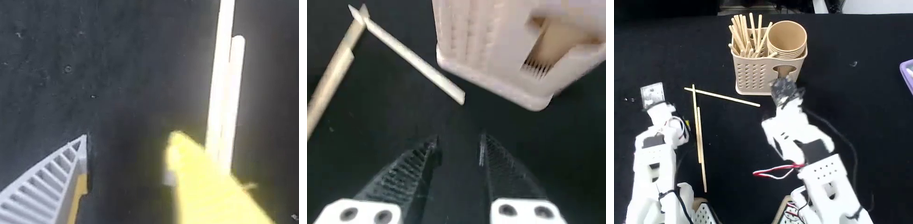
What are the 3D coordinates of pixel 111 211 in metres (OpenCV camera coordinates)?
(-0.017, 0.042, 0.154)

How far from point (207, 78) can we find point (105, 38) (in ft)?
0.159

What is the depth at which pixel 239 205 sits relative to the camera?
0.314 ft

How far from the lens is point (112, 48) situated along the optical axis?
0.507 ft

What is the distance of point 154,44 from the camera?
6.17 inches

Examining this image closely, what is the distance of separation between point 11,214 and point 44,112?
0.219 feet

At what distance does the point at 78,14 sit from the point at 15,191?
0.281 ft

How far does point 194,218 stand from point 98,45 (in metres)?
0.091

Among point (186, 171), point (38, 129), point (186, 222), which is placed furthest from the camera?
point (38, 129)

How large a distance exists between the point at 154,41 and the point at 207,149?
0.174ft

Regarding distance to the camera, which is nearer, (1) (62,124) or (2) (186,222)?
(2) (186,222)

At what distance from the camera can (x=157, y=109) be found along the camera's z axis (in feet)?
0.513

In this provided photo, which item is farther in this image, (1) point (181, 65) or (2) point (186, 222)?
(1) point (181, 65)

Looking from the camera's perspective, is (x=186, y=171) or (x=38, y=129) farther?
(x=38, y=129)

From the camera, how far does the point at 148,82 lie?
15.6 cm

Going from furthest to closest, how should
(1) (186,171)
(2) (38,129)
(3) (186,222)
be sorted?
(2) (38,129) > (1) (186,171) > (3) (186,222)

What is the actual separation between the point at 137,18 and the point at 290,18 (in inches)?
2.72

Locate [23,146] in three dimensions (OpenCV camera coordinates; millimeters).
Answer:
(-54, 15, 150)

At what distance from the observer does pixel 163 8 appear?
0.158 meters

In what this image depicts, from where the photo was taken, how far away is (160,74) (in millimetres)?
157

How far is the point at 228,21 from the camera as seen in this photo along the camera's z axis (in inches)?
6.30

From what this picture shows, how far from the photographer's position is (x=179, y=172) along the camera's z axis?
4.39 inches

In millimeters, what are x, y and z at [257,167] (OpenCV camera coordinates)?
(47, 24, 161)
